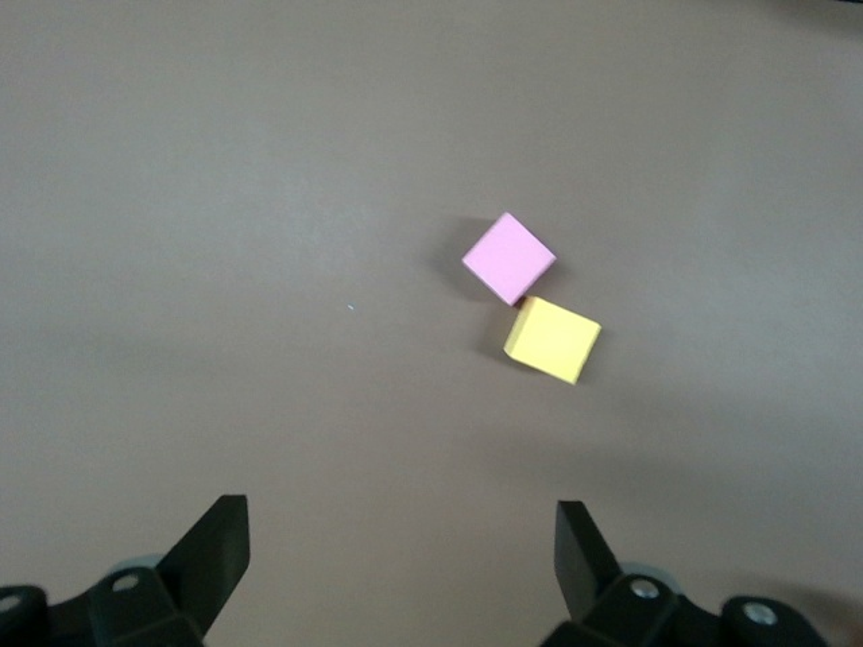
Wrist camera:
Q1. Please report the left/right offset of the pink block from the gripper.
A1. Right 7.5 cm.

Q2. Could you estimate how far the yellow cube is from the camera?
A2. Roughly 47.6 cm.

Q3. Compute the depth of the pink block in camera coordinates.
A3. Roughly 46.8 cm.

Q4. how far should the hand go to the side and up or down to be in front of the yellow cube
A4. Right 11.7 cm; up 2.6 cm.

